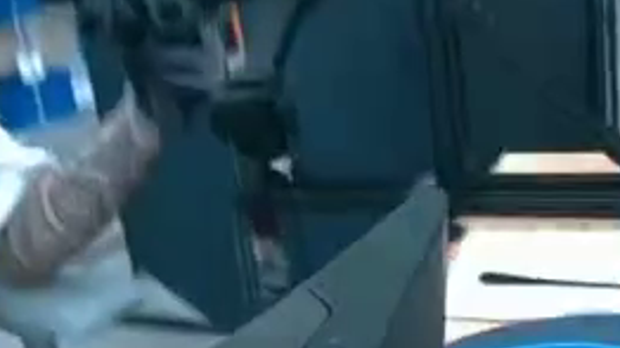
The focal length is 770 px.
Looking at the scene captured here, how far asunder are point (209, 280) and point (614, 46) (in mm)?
1459

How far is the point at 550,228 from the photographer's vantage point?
29.00 inches

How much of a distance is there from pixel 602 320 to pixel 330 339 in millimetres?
559

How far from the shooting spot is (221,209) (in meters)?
2.31

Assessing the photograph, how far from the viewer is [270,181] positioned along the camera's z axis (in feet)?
3.14

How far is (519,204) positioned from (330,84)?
3.229ft

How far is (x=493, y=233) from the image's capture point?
0.76 m

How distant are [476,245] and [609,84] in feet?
2.92

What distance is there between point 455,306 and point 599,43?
99.8 cm

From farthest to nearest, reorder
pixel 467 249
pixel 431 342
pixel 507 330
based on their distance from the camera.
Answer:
pixel 467 249
pixel 507 330
pixel 431 342

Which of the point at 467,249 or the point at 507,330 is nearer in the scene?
the point at 507,330

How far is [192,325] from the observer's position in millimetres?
2467

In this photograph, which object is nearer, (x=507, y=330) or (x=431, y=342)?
(x=431, y=342)

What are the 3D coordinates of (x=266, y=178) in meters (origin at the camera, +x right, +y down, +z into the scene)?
(-0.048, 0.004, 0.956)

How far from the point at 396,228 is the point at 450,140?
2.398ft

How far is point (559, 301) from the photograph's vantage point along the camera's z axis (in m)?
0.61

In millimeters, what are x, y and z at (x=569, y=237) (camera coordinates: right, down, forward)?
(247, 63, 713)

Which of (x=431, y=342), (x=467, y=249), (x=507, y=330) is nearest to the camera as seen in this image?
(x=431, y=342)

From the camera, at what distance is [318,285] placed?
7.7 cm

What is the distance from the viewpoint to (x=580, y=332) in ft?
1.85

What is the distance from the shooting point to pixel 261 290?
2.15 metres

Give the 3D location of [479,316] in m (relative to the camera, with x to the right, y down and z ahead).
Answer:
(0.137, 0.115, 0.621)
